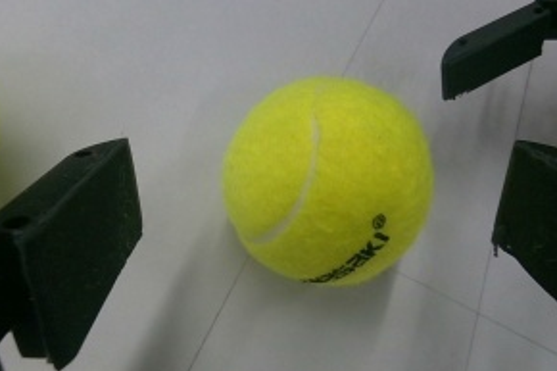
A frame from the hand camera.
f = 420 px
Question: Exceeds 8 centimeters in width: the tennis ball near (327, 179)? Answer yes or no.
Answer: no

